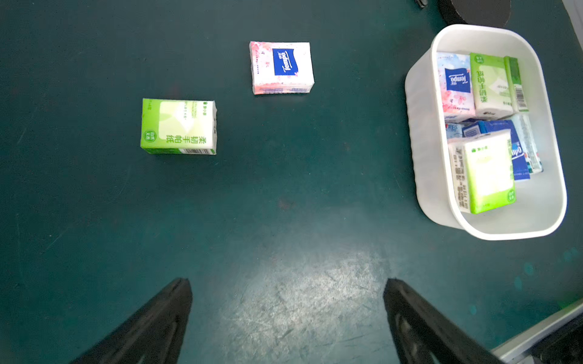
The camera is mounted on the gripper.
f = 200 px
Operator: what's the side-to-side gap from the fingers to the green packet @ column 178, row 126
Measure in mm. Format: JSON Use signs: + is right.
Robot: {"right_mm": -117}
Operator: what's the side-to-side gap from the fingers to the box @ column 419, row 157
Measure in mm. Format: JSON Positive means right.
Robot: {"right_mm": 171}
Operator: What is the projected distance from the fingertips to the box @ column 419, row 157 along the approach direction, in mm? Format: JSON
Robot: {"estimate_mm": 188}
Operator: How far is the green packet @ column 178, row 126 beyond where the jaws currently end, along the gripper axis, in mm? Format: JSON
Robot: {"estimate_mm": 153}
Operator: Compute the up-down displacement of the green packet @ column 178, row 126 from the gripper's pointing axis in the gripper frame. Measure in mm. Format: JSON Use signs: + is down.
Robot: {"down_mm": -36}
